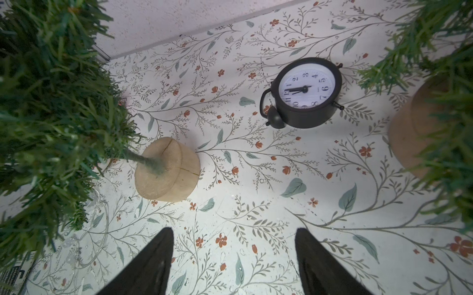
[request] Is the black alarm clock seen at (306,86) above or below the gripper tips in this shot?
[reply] Above
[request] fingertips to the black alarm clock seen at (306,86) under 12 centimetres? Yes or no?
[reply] No
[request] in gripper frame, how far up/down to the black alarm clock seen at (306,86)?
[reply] Up by 5.3 centimetres
